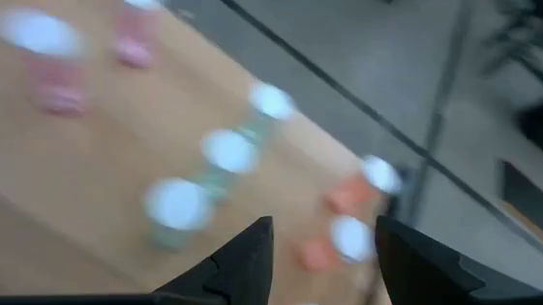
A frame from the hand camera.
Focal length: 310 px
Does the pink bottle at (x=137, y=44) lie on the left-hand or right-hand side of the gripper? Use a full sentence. In this image, the pink bottle at (x=137, y=44) sits on the gripper's left.
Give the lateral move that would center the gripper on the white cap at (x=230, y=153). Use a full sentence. The sideways correction needed to align the end effector with the white cap at (x=230, y=153) is 5.1 centimetres left.
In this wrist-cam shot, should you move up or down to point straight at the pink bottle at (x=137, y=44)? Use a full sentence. For the jaws to point directly at the pink bottle at (x=137, y=44), the camera frame direction is up.
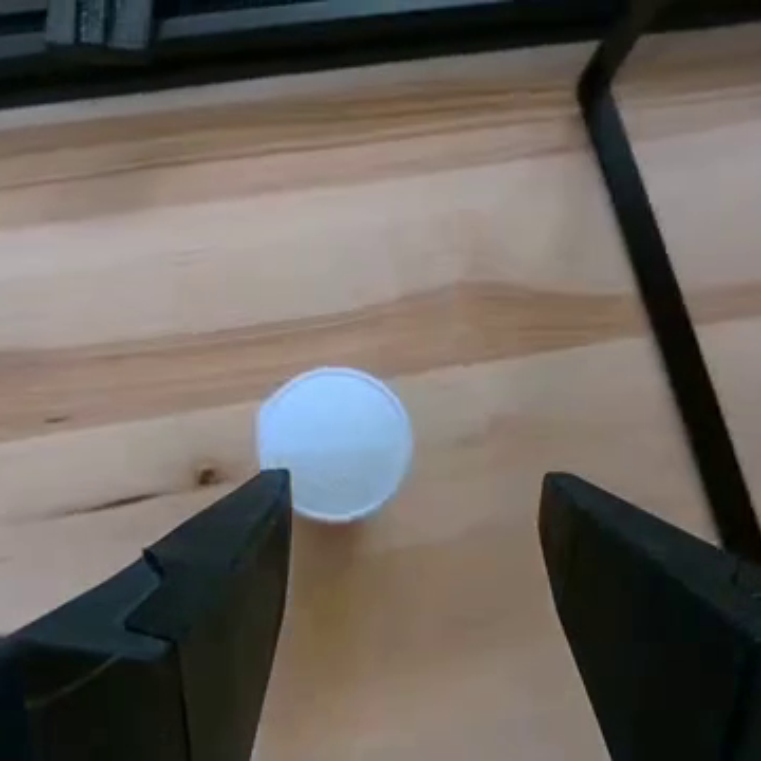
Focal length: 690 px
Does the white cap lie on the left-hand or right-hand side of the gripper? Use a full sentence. In this image, the white cap sits on the gripper's left.
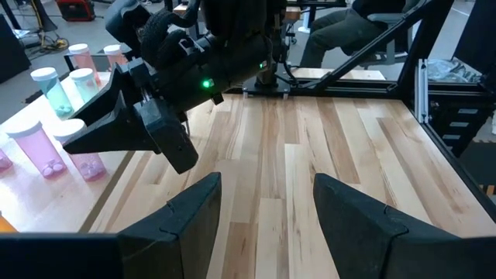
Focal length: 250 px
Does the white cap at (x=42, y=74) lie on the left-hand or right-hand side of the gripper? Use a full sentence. In this image, the white cap at (x=42, y=74) sits on the gripper's left.
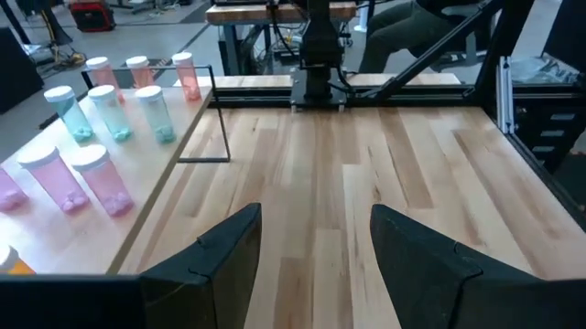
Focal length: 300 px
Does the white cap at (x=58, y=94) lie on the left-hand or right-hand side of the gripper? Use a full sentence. In this image, the white cap at (x=58, y=94) sits on the gripper's left.
